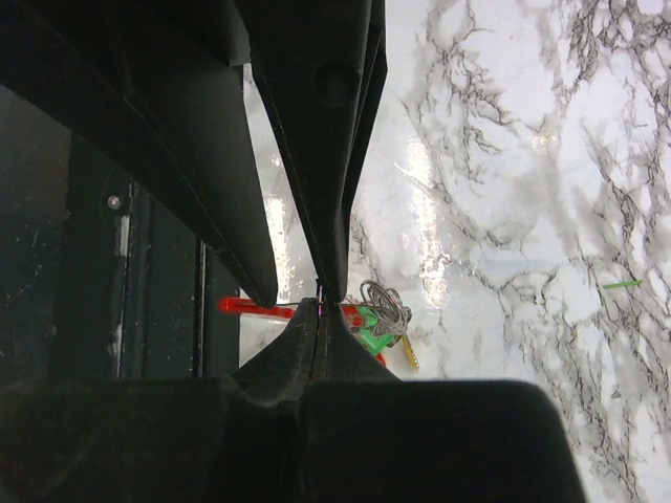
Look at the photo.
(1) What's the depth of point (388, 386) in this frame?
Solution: 34 mm.
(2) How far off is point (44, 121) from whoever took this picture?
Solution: 387 mm.
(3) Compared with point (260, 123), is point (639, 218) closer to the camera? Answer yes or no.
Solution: Yes.
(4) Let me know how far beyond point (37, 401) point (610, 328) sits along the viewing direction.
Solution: 264 mm.
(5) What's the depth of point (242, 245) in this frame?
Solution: 115 mm.
